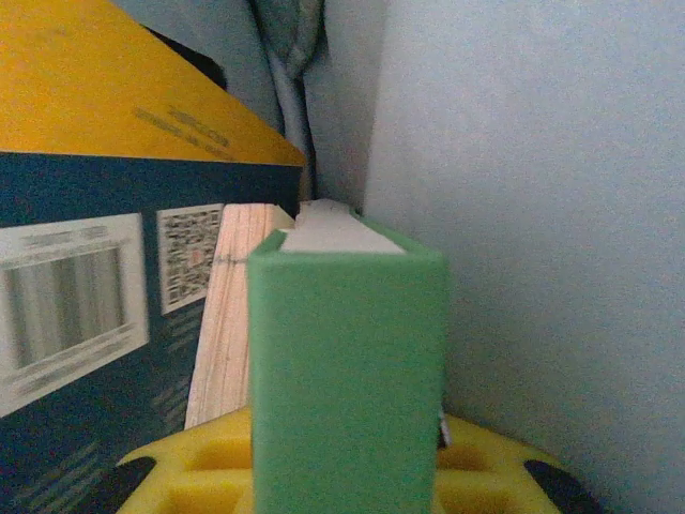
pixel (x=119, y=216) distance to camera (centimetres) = 9
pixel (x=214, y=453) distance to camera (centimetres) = 7
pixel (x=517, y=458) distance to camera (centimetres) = 6
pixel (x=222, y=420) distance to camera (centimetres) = 8
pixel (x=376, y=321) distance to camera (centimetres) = 4
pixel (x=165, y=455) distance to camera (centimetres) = 6
